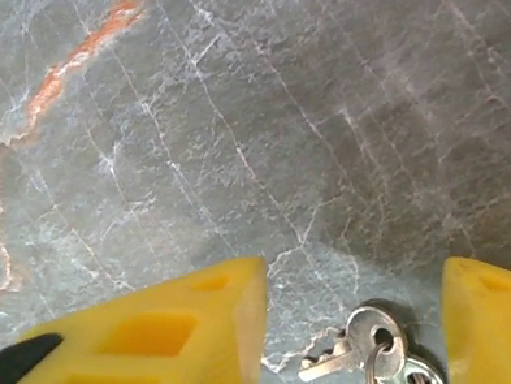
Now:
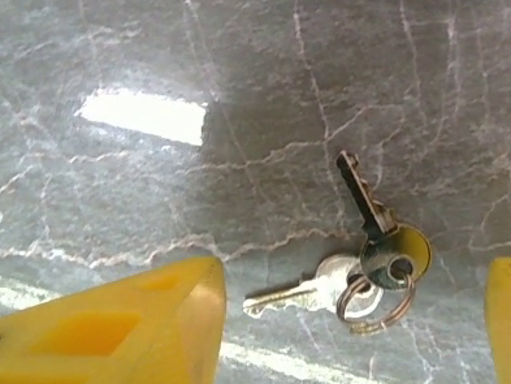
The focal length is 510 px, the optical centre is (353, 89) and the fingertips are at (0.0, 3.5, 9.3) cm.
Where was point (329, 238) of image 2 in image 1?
[343, 334]
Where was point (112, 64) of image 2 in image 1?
[150, 227]
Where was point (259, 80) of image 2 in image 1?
[237, 208]
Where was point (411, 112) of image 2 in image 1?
[352, 199]
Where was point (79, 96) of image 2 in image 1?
[142, 257]
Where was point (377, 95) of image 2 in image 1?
[320, 193]
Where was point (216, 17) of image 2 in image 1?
[193, 170]
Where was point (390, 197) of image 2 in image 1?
[373, 282]
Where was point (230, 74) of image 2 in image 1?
[218, 211]
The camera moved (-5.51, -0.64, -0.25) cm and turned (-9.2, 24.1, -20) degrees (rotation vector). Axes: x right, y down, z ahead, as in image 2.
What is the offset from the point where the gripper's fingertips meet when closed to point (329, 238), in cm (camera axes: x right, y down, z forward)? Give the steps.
Match in image 1: (343, 334)
Lens distortion: small
With the camera's turn undone = (343, 334) rotated by (9.2, -24.1, 20) degrees = (45, 208)
Disparity in x = 45 − 329 = -284 px
Pixels from centre = 45 − 353 = -308 px
Depth = (focal length × move right − pixels from centre × move ahead) / disparity = (510 × (-5.51) − (-308) × (-0.25)) / (-284) = (-2810.1 − 77) / (-284) = -2887.1 / (-284) = 10.2 cm
Right of the camera = (x − centre x) × depth / focal length = (329 − 353) × 10.2 / 510 = -0.5 cm
Down from the camera = (y − centre y) × depth / focal length = (238 − 89) × 10.2 / 510 = 3.0 cm
Offset = (right, down, depth) − fingertips = (-0.5, 3.0, 10.2) − (0.0, 3.5, 9.3) = (-0.5, -0.5, 0.9) cm
Is that point where the fingertips would close? maybe
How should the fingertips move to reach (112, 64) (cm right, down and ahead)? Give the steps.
Match in image 1: (150, 227)
Lens distortion: small
With the camera's turn undone = (150, 227) rotated by (9.2, -24.1, 20) degrees = (-195, 28)
Disparity in x = -195 − 112 = -307 px
Pixels from centre = -195 − 353 = -548 px
Depth = (focal length × move right − pixels from centre × move ahead) / disparity = (510 × (-5.51) − (-548) × (-0.25)) / (-307) = (-2810.1 − 137) / (-307) = -2947.1 / (-307) = 9.6 cm
Right of the camera = (x − centre x) × depth / focal length = (112 − 353) × 9.6 / 510 = -4.5 cm
Down from the camera = (y − centre y) × depth / focal length = (64 − 89) × 9.6 / 510 = -0.5 cm
Offset = (right, down, depth) − fingertips = (-4.5, -0.5, 9.6) − (0.0, 3.5, 9.3) = (-4.5, -4.0, 0.3) cm
Is that point where the fingertips would close? no
